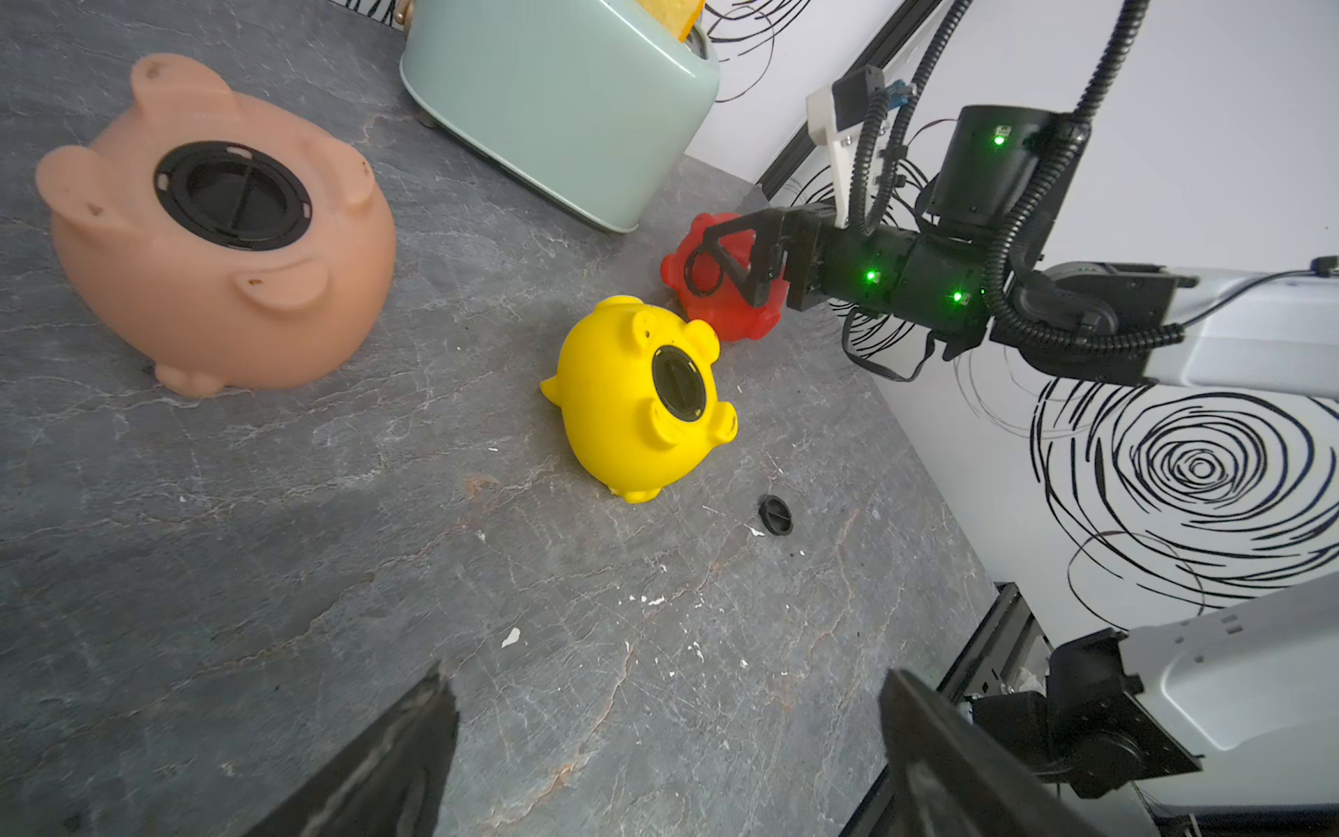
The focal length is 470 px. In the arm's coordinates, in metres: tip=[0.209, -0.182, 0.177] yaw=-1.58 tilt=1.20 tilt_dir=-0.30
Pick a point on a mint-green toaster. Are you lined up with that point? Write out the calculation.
Mint-green toaster: at (565, 85)
Going straight down, the gripper lands at: (436, 746)
Offset right in the picture ≈ -0.040 m, ignoring height (the point only appears right of the landing spot because of the viewpoint)
Offset up in the picture ≈ 0.394 m
Picture right, in the arm's axes = (cos(yaw), sin(yaw)) = (cos(-1.58), sin(-1.58)) = (-0.009, -1.000)
Picture up, in the arm's axes = (-sin(yaw), cos(yaw)) = (1.000, -0.009)
Move = offset right × picture right + offset up × picture up = -0.040 × (-0.009, -1.000) + 0.394 × (1.000, -0.009) = (0.394, 0.036) m
Target = tip + move = (0.209, -0.182) + (0.394, 0.036) = (0.603, -0.146) m
Distance to move = √(0.394² + 0.036²) = 0.396 m
Lined up (within 0.02 m)? 0.396 ≥ 0.02, so no
